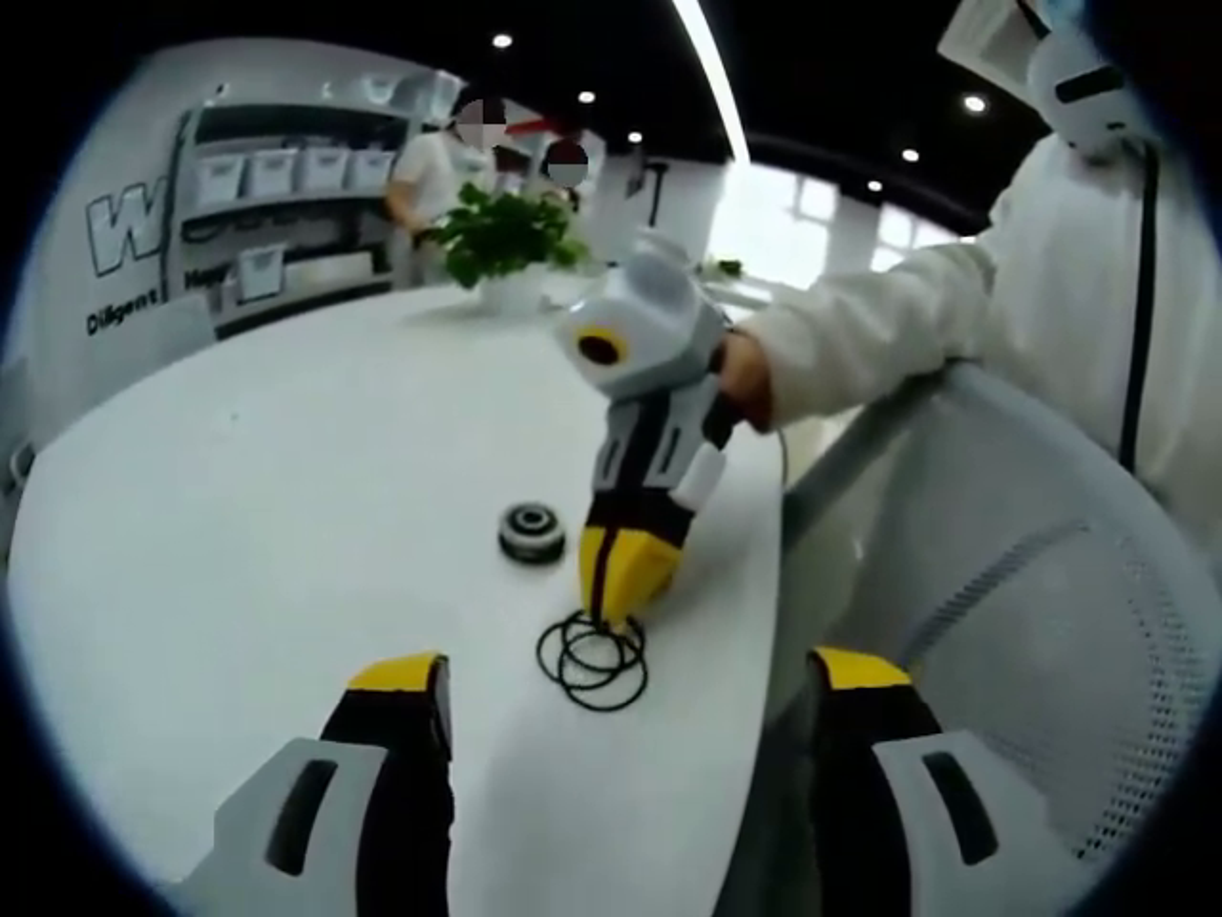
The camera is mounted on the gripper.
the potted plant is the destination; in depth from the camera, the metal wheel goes farther
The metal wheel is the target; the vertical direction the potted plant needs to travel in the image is down.
